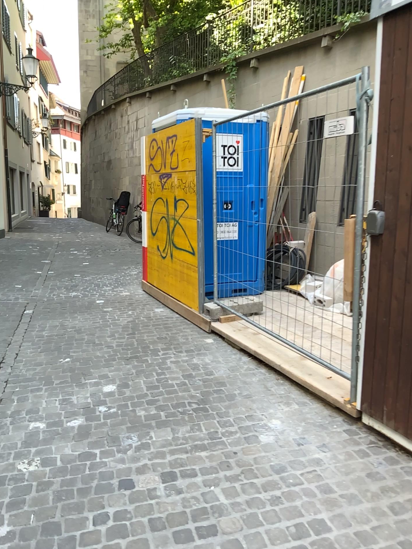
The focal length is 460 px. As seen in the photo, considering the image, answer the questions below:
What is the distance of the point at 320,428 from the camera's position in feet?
9.28

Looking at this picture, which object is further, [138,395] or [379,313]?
[138,395]

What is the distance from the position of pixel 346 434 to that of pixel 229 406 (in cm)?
78

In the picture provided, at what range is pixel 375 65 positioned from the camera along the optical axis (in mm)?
2451

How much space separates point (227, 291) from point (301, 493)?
9.33ft

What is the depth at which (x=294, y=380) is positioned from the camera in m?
3.40

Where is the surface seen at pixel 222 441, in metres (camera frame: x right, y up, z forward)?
(0.10, -0.97, 2.70)

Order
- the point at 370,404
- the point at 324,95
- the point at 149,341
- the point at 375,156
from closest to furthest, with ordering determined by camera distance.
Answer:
the point at 375,156, the point at 370,404, the point at 324,95, the point at 149,341

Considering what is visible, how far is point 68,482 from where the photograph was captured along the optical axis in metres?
2.34

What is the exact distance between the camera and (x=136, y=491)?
7.44 feet

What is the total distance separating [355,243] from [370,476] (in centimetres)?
125

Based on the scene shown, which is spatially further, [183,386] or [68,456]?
[183,386]

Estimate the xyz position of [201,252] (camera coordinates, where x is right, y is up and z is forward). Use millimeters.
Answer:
(-49, 229, 4776)

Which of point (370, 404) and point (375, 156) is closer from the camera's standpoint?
point (375, 156)

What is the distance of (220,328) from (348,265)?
6.29 feet

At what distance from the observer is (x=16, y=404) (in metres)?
3.19

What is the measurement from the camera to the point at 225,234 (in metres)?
4.81

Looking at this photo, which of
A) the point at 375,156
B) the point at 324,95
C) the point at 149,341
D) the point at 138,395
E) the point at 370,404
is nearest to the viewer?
the point at 375,156

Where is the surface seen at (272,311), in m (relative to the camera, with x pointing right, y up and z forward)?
(0.71, -0.39, 4.90)

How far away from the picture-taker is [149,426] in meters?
2.88

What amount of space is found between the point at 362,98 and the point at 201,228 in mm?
2420

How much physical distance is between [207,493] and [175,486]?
0.17 m

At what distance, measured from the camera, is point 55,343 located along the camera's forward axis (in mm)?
4356
